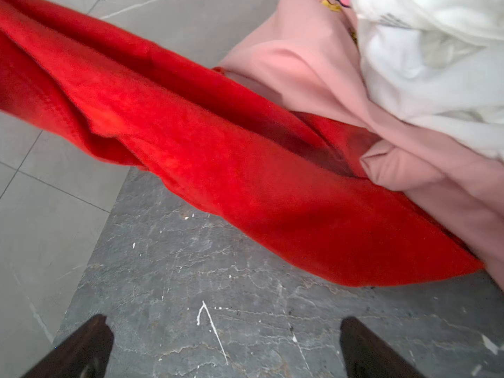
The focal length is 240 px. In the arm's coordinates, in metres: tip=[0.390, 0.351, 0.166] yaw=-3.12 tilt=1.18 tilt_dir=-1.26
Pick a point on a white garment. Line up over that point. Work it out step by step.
White garment: at (494, 94)
Spot straight below the gripper: (328, 348)
Offset right in the picture ≈ 0.138 m
Offset up in the picture ≈ 0.096 m
Picture right, in the arm's axes = (cos(yaw), sin(yaw)) = (cos(-3.12), sin(-3.12)) = (-1.000, -0.022)
Picture up, in the arm's axes = (-sin(yaw), cos(yaw)) = (0.022, -1.000)
Move = offset right × picture right + offset up × picture up = 0.138 × (-1.000, -0.022) + 0.096 × (0.022, -1.000) = (-0.136, -0.099) m
Target = tip + move = (0.390, 0.351) + (-0.136, -0.099) = (0.254, 0.252) m
Length of the move = √((-0.136)² + (-0.099)²) = 0.168 m
Lined up to begin with (within 0.02 m)? 0.168 ≥ 0.02, so no
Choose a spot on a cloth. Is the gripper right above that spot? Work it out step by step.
Cloth: at (296, 59)
Spot straight below the gripper: (328, 348)
Offset right in the picture ≈ 0.056 m (as if seen from straight overhead; perspective puts the point's pixel left of the landing spot)
Offset up in the picture ≈ 0.166 m
Picture right, in the arm's axes = (cos(yaw), sin(yaw)) = (cos(-3.12), sin(-3.12)) = (-1.000, -0.022)
Picture up, in the arm's axes = (-sin(yaw), cos(yaw)) = (0.022, -1.000)
Move = offset right × picture right + offset up × picture up = 0.056 × (-1.000, -0.022) + 0.166 × (0.022, -1.000) = (-0.052, -0.167) m
Target = tip + move = (0.390, 0.351) + (-0.052, -0.167) = (0.338, 0.184) m
Length of the move = √((-0.052)² + (-0.167)²) = 0.175 m
Lined up (within 0.02 m)? 0.175 ≥ 0.02, so no
